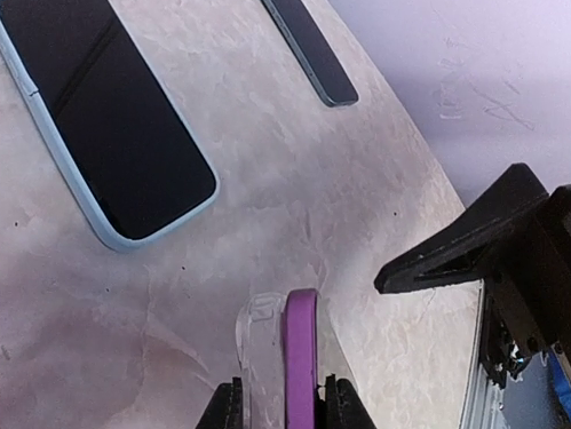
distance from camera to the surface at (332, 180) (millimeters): 318
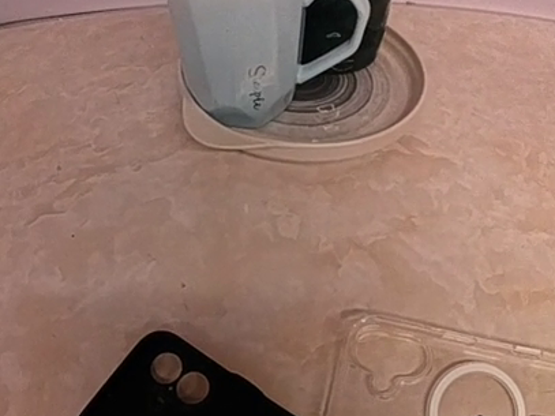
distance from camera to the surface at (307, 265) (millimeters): 270
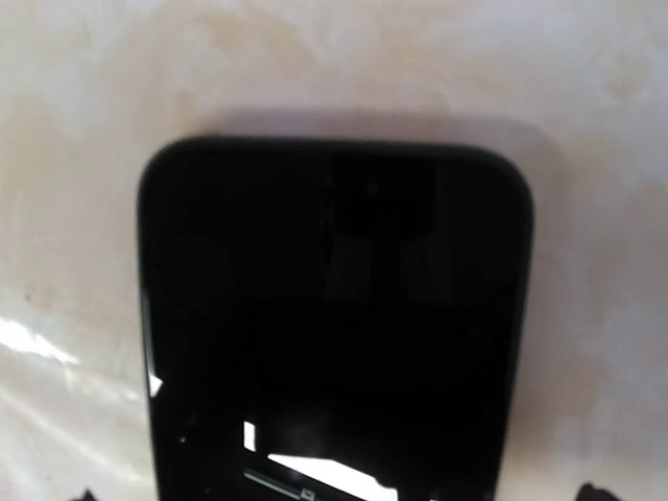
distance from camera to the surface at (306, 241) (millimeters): 97
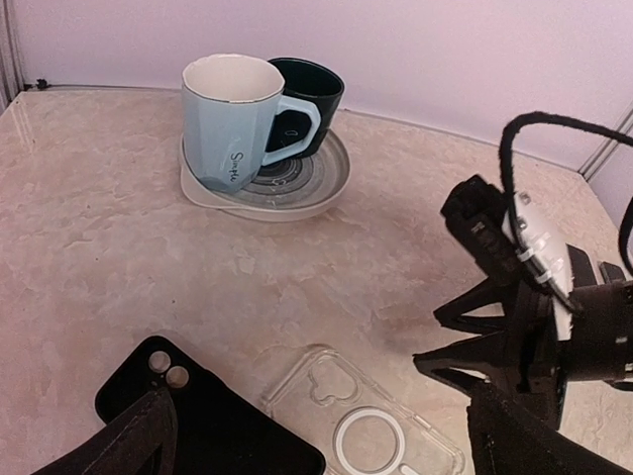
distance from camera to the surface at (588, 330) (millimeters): 144
